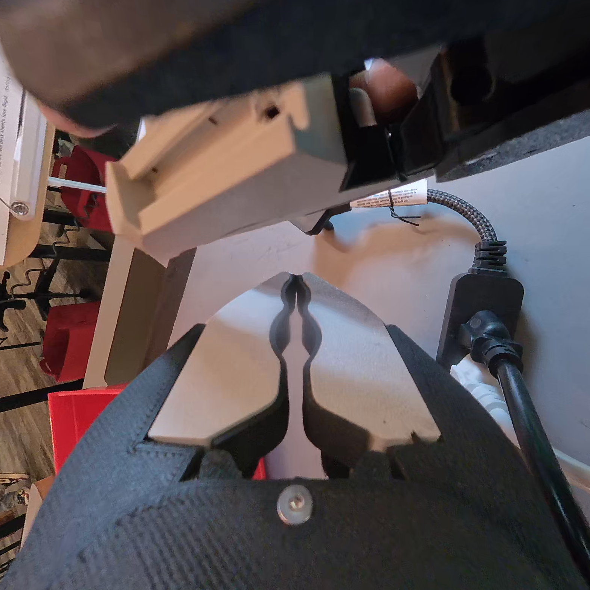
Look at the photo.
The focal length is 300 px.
Q: Is the point at (574,339) nearer the camera than the point at (112,273) is? Yes or no?
A: Yes
Q: Is the point at (49,370) nearer the camera than the point at (512,181), or is it the reverse?
A: It looks like the point at (512,181) is nearer.
Q: Between the point at (4,445) and the point at (317,224), which is nearer the lens?
A: The point at (317,224) is the nearer one.
